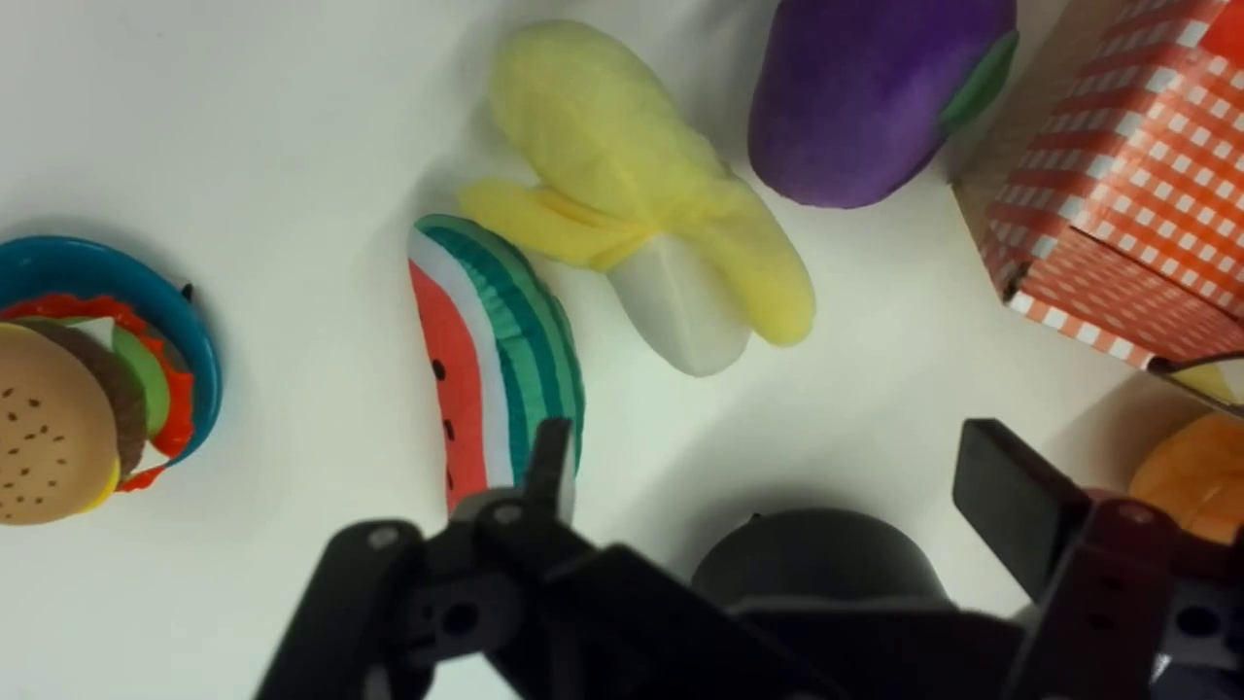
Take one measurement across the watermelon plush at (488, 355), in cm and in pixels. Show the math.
Actual size ≈ 5.1 cm
Edges: (431, 365), (572, 341)
Size in pixels = √((572 − 431)² + (365 − 341)²) = 143 px
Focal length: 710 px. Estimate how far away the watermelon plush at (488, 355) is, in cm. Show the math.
Distance from the camera = focal length × actual size ÷ size in pixels = 710 × 5.1 ÷ 143 = 25.3 cm
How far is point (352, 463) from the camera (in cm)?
30.2
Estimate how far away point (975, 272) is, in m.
0.284
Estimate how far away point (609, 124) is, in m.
0.209
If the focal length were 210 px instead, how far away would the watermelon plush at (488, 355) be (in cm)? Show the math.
Distance from the camera = focal length × actual size ÷ size in pixels = 210 × 5.1 ÷ 143 = 7.5 cm
